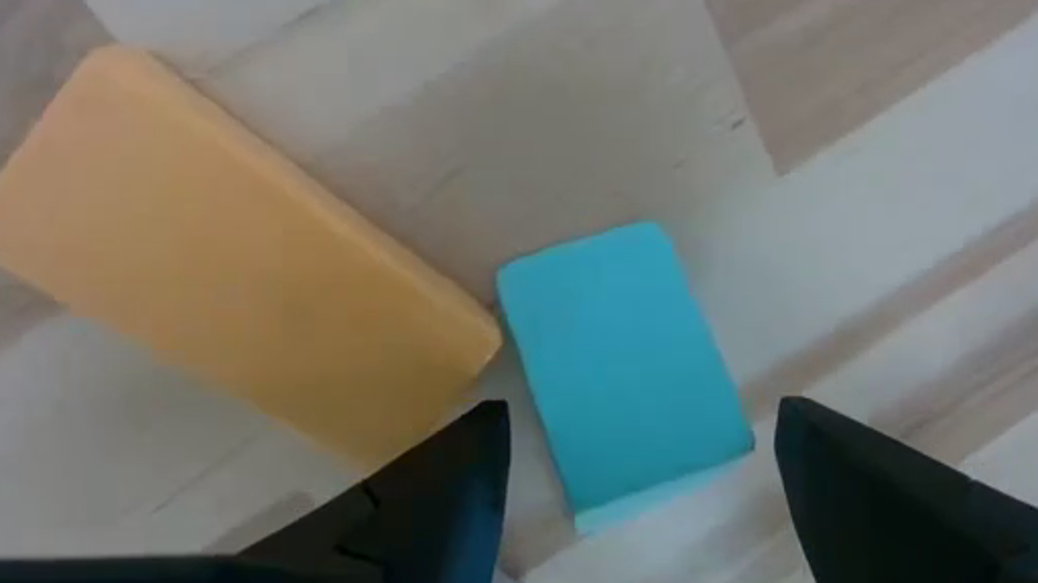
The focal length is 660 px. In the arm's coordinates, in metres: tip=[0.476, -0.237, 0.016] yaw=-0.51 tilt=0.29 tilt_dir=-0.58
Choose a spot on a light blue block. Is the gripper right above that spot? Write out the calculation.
Light blue block: at (630, 382)
Going straight down, the gripper lands at: (642, 430)
Offset right in the picture ≈ -0.004 m
Offset up in the picture ≈ 0.013 m
Picture right, in the arm's axes = (cos(yaw), sin(yaw)) = (cos(-0.51), sin(-0.51)) = (0.873, -0.488)
Picture up, in the arm's axes = (-sin(yaw), cos(yaw)) = (0.488, 0.873)
Move = offset right × picture right + offset up × picture up = -0.004 × (0.873, -0.488) + 0.013 × (0.488, 0.873) = (0.003, 0.013) m
Target = tip + move = (0.476, -0.237) + (0.003, 0.013) = (0.479, -0.224) m
Distance to move = √(0.003² + 0.013²) = 0.013 m
Lined up (within 0.02 m)? 0.013 < 0.02, so yes
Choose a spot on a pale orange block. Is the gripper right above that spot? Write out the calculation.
Pale orange block: at (149, 214)
Going straight down, the gripper lands at: (642, 430)
Offset right in the picture ≈ -0.064 m
Offset up in the picture ≈ 0.041 m
Picture right, in the arm's axes = (cos(yaw), sin(yaw)) = (cos(-0.51), sin(-0.51)) = (0.873, -0.488)
Picture up, in the arm's axes = (-sin(yaw), cos(yaw)) = (0.488, 0.873)
Move = offset right × picture right + offset up × picture up = -0.064 × (0.873, -0.488) + 0.041 × (0.488, 0.873) = (-0.036, 0.067) m
Target = tip + move = (0.476, -0.237) + (-0.036, 0.067) = (0.440, -0.170) m
Distance to move = √((-0.036)² + 0.067²) = 0.076 m
Lined up (within 0.02 m)? 0.076 ≥ 0.02, so no
